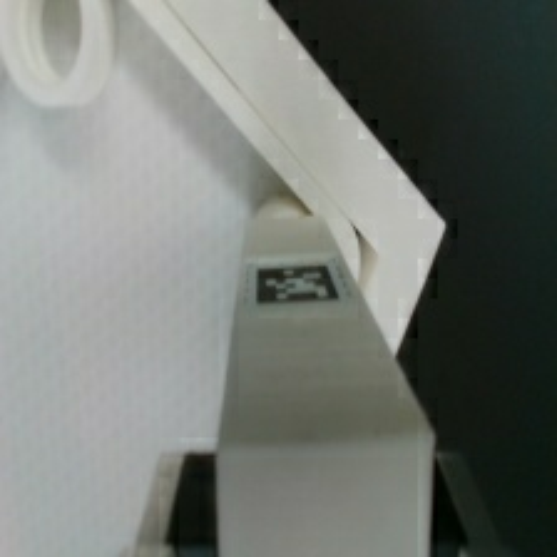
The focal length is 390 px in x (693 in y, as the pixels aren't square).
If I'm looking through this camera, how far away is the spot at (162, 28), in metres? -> 0.142 m
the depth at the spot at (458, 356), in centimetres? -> 19.9 cm
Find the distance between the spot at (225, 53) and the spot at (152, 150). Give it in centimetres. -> 4.7 cm
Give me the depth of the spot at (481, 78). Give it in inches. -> 7.2 in
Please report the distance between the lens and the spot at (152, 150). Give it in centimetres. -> 17.3 cm
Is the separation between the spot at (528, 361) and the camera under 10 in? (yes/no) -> yes
